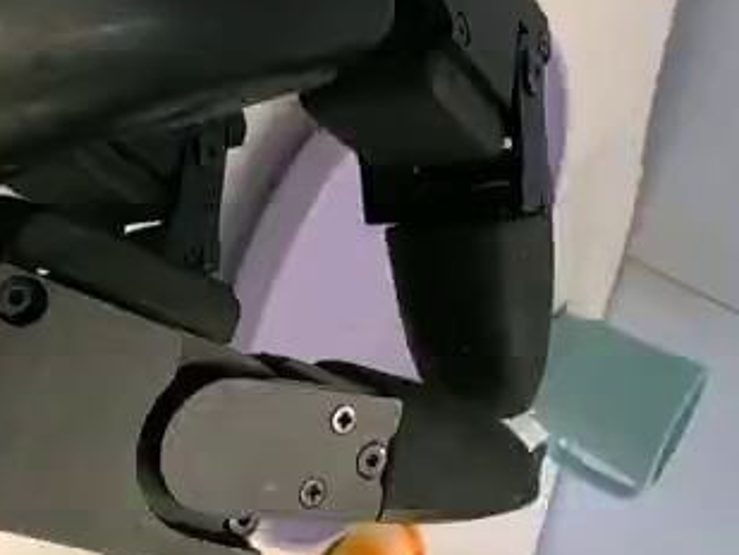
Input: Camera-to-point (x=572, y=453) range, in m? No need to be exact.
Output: 0.58 metres.
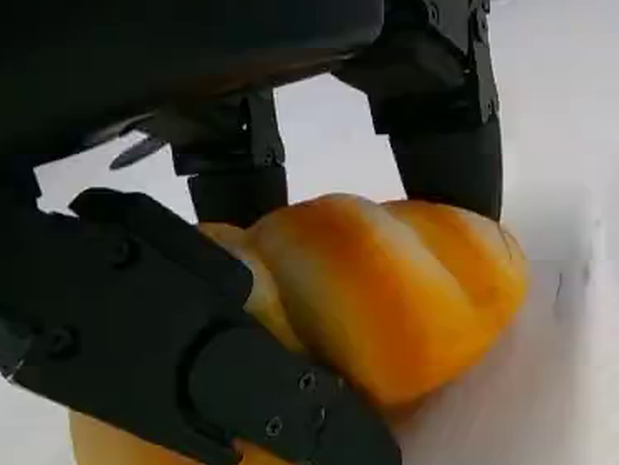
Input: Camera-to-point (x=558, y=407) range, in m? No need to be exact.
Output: 0.13 metres.
